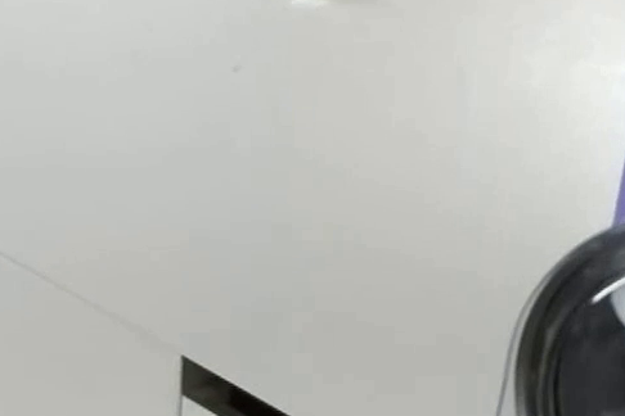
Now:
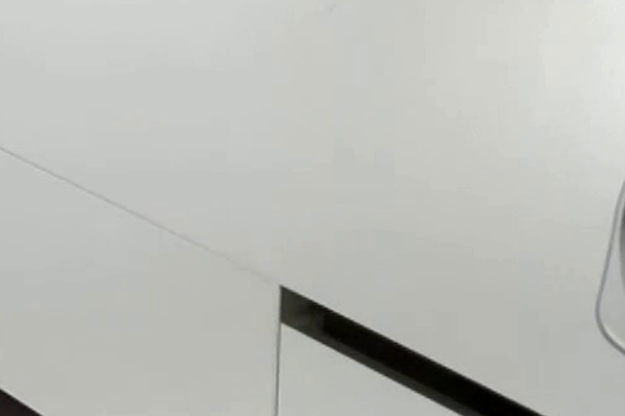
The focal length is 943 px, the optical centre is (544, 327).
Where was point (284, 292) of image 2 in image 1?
[186, 362]
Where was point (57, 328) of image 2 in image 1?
out of view
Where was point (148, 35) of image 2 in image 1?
[43, 82]
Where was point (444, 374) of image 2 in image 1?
out of view
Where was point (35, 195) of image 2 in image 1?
out of view
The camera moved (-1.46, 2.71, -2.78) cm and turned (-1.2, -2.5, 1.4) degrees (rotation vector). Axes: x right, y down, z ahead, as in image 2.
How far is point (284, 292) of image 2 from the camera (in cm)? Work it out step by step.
In image 1: (186, 362)
Lens distortion: small
Without the rotation = (186, 362) rotated by (1.2, 2.5, -1.4) degrees = (233, 350)
Shift in y = 350 − 292 = 58 px
Pixels from centre = 350 − 327 = 23 px
Depth = (focal length × move down − pixels from centre × move ahead) / shift = (943 × 2.71 − 23 × (-2.78)) / 58 = (2555.53 − (-63.94)) / 58 = 2619.47 / 58 = 45.2 cm
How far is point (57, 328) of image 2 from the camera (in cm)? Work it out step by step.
In image 1: out of view, so can't triangulate
Depth by eye ≈ 55.6 cm
